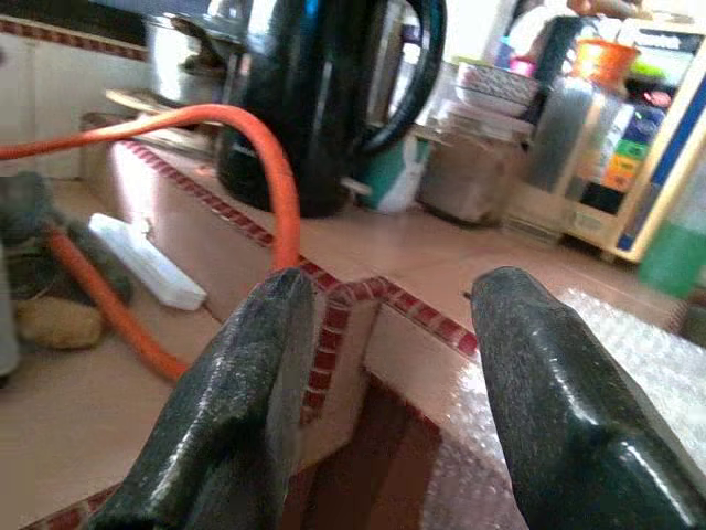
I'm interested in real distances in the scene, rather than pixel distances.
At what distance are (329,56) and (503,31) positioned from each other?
1.569 ft

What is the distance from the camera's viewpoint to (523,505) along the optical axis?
0.230 feet

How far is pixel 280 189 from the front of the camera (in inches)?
12.27

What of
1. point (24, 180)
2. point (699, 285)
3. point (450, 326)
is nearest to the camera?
point (450, 326)

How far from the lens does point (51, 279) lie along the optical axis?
37.1 cm

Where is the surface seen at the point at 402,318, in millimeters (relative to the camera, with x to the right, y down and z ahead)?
(37, 46, 346)

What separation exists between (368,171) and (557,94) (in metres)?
0.26

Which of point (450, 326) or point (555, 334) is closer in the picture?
point (555, 334)

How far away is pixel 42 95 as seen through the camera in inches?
23.25

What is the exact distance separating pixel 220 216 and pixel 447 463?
288 millimetres

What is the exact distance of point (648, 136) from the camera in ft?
1.80

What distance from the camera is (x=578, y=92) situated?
1.771ft

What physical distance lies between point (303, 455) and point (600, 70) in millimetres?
538

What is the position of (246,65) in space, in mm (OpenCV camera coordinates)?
(-103, -185, 419)

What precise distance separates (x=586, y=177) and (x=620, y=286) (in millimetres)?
150

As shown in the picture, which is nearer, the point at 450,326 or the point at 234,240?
the point at 450,326

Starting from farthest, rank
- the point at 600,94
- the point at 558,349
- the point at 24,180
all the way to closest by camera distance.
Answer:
the point at 600,94
the point at 24,180
the point at 558,349

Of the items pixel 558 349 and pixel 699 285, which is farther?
pixel 699 285

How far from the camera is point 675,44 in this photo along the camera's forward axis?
0.52 meters

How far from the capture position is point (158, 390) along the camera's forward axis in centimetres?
33.3

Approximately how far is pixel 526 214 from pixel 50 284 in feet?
1.81

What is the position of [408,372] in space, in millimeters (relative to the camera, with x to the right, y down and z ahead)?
(43, 89, 347)

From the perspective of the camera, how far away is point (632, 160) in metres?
0.56
